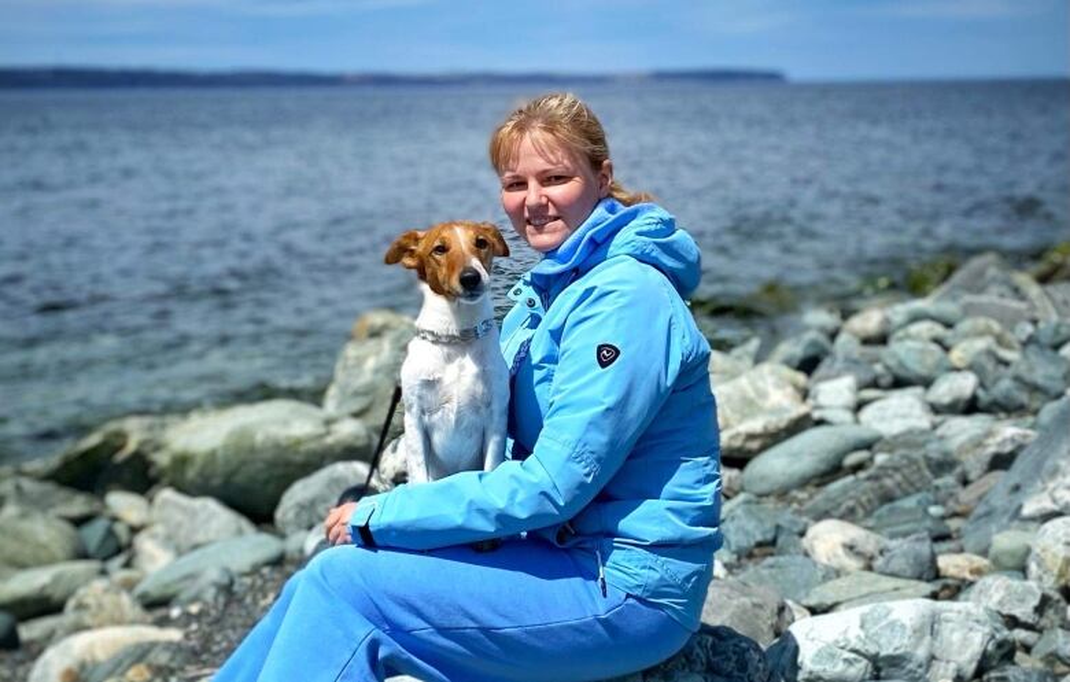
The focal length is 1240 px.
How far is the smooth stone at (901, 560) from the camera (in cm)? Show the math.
Opposite edges: (873, 563), (936, 563)
Physical span ≈ 31.6 cm
Apparent span = 936 - 873 = 63 px
Depth = focal length * physical span / apparent span = 1240 * 31.6 / 63 = 622.0 cm
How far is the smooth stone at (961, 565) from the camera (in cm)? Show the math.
Opposite edges: (936, 567), (992, 567)
Physical span ≈ 28.0 cm
Apparent span = 992 - 936 = 56 px
Depth = focal length * physical span / apparent span = 1240 * 28.0 / 56 = 620.0 cm
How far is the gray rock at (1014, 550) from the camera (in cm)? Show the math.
Opposite edges: (987, 550), (1031, 550)
Physical span ≈ 21.0 cm
Apparent span = 1031 - 987 = 44 px
Depth = focal length * physical span / apparent span = 1240 * 21.0 / 44 = 591.8 cm
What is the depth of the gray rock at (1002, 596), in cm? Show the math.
Opposite edges: (963, 594), (1039, 619)
Physical span ≈ 34.9 cm
Apparent span = sqrt((1039 - 963)^2 + (619 - 594)^2) = 80 px
Depth = focal length * physical span / apparent span = 1240 * 34.9 / 80 = 541.0 cm
